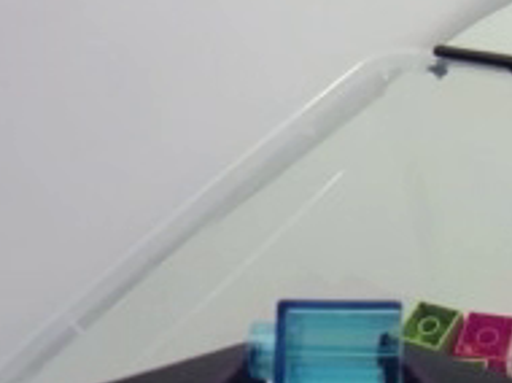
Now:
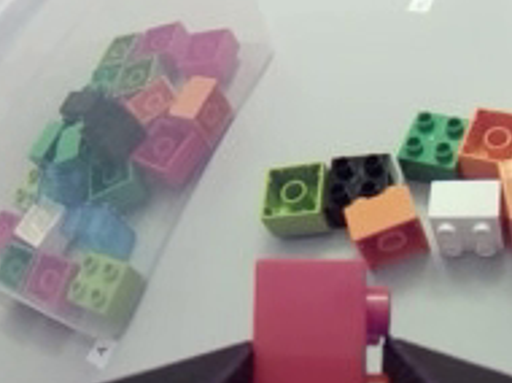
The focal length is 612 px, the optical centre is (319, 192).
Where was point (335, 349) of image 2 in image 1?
moved
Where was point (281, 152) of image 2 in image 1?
out of view
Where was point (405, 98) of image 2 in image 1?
out of view
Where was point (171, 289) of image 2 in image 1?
out of view
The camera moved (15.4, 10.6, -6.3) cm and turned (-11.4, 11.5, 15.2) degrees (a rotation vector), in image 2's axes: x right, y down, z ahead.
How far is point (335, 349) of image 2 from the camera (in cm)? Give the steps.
Match in image 1: it moved, so can't triangulate
Estimated depth ≈ 9.8 cm
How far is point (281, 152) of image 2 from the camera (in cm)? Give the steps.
Match in image 1: out of view, so can't triangulate
Estimated depth ≈ 35.9 cm
